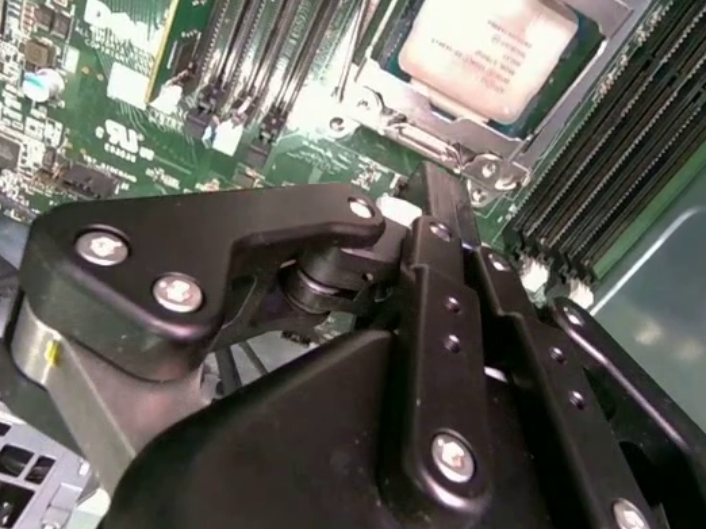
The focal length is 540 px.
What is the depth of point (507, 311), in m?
0.109
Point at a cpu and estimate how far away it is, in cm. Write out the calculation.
Location: (497, 37)
Endpoints: (425, 1), (547, 74)
Span in pixels = √((547 - 425)² + (74 - 1)²) = 142 px
Actual span ≈ 4.4 cm
Distance from the camera = focal length × actual span / span in pixels = 540 × 4.4 / 142 = 16.7 cm
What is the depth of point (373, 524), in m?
0.061
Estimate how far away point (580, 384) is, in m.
0.092
